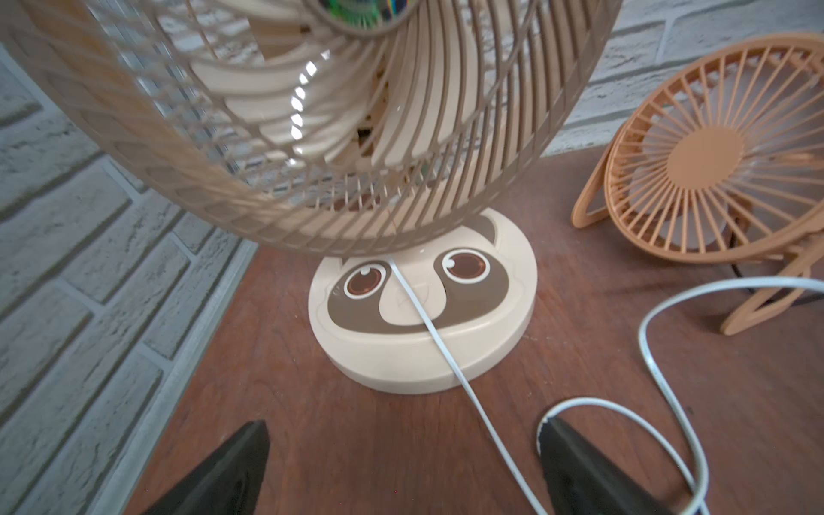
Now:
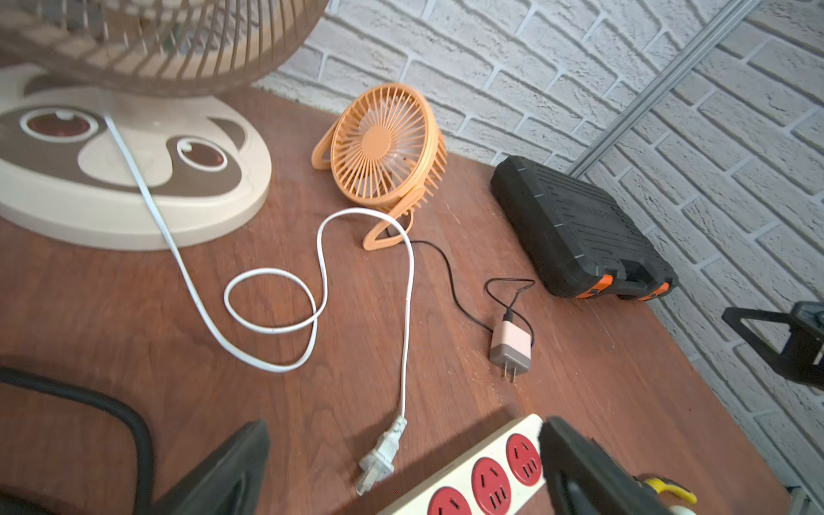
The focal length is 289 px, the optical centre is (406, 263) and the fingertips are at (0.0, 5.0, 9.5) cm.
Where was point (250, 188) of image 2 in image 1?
[522, 287]
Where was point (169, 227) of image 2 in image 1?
[458, 362]
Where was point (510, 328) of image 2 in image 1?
out of view
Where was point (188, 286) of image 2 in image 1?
[493, 437]
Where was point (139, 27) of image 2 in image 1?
[407, 176]
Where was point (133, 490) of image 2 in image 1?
out of view
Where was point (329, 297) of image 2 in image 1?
[703, 444]
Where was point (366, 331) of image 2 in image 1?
out of view
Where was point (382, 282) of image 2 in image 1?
[804, 399]
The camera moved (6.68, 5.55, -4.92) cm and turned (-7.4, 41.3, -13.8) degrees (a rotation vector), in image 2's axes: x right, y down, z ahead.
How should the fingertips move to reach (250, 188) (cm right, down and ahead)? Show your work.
Match in image 1: (522, 287)
Lens distortion: small, but non-square pixels can throw off triangulation
Depth: about 27.8 cm
Right of the camera: about -15.0 cm
Down from the camera: about -6.8 cm
Offset = (right, down, depth) - fingertips = (-15.0, -6.8, 27.8) - (0.0, 5.0, 9.5) = (-15.0, -11.8, 18.3) cm
Would closing now pinch that exact spot? no
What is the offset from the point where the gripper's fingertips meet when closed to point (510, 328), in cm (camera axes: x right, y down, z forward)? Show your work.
Match in image 1: out of view, so can't triangulate
Depth: about 32.9 cm
Right of the camera: about 11.8 cm
Down from the camera: about 7.0 cm
Offset = (right, down, depth) - fingertips = (11.8, 7.0, 32.9) - (0.0, 5.0, 9.5) = (11.8, 2.0, 23.4) cm
Would closing now pinch that exact spot? no
